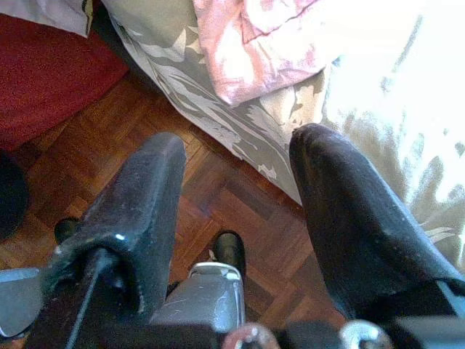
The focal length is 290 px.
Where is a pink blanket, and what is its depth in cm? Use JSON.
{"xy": [262, 46], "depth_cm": 24.1}
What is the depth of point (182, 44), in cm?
28.8
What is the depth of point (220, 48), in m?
0.25
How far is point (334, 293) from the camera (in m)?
0.07
